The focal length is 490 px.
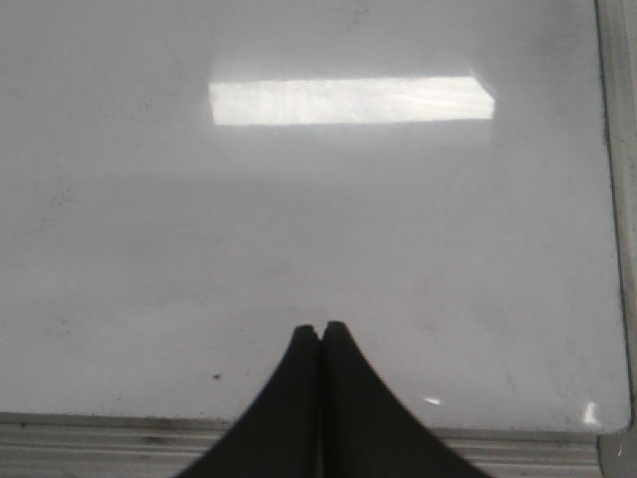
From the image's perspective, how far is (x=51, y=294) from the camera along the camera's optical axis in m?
0.15

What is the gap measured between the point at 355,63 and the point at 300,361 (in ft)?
0.34

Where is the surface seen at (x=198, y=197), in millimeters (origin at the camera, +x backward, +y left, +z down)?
(-152, 39, -10)

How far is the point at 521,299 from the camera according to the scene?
0.14 m

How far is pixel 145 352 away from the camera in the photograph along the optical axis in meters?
0.14

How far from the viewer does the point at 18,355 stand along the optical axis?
14.3 centimetres

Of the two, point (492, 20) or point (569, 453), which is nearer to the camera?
point (569, 453)

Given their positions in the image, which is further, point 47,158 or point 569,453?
point 47,158

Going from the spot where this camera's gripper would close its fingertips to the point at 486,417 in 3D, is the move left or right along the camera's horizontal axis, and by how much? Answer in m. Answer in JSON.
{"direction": "right", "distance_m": 0.045}

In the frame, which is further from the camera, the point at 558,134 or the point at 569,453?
the point at 558,134

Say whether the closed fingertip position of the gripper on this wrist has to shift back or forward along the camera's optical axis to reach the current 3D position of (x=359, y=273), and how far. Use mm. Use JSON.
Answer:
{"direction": "forward", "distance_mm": 29}

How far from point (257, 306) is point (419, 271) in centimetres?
5.0

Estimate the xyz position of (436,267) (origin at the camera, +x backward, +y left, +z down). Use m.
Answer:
(-0.147, -0.034, 0.012)

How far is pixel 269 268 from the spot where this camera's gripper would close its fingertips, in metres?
0.04

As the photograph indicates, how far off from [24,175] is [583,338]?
0.18 metres

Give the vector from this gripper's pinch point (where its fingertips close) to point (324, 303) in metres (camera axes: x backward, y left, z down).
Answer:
(-0.028, 0.000, -0.010)

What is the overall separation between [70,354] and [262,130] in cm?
8.8

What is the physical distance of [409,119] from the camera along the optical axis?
15.6 centimetres

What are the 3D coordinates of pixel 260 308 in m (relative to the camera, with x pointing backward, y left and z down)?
(-0.145, 0.019, 0.024)

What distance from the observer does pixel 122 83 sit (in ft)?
0.52

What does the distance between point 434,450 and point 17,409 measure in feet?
0.41

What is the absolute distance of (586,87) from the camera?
0.514 ft

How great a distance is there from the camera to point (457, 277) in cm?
14.6

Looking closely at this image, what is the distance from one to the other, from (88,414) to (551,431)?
0.425 ft

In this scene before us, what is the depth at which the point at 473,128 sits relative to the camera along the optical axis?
155mm
